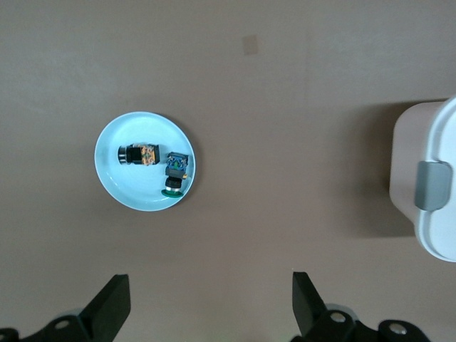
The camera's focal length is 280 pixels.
relative position of the blue plate located at (115, 187) wrt fingertips in gripper coords
(1) 21 cm left; 0 cm up; 36 cm forward
(2) 21 cm right; 0 cm up; 36 cm forward
1

lateral offset of the orange switch located at (139, 154) from the gripper fingers?
(1) 15 cm left
(2) 15 cm right
1

How much further along its pointing direction must the tool tip go to reach the level of the orange switch located at (139, 154)?
(1) 32 cm
(2) 15 cm
1

